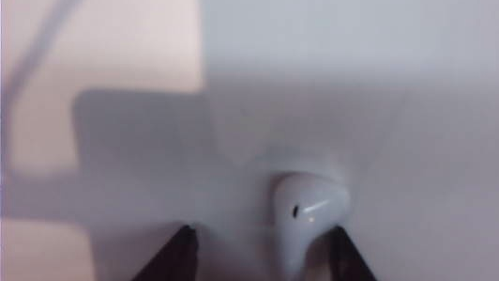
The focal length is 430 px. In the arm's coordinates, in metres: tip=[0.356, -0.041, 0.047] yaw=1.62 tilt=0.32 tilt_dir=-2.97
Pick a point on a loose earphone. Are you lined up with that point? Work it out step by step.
Loose earphone: at (306, 216)
Where the gripper would land: (265, 243)
Error right in the image ≈ 0.009 m
Error up in the image ≈ 0.009 m
Image right, in the arm's axes = (cos(yaw), sin(yaw)) = (cos(1.62), sin(1.62)) = (-0.049, 0.999)
Image up, in the arm's axes = (-sin(yaw), cos(yaw)) = (-0.999, -0.049)
Move = error right × image right + error up × image up = 0.009 × (-0.049, 0.999) + 0.009 × (-0.999, -0.049) = (-0.009, 0.009) m
Target = tip + move = (0.356, -0.041) + (-0.009, 0.009) = (0.347, -0.032) m
Distance to move = √((-0.009)² + 0.009²) = 0.013 m
Lined up (within 0.02 m)? 0.013 < 0.02, so yes
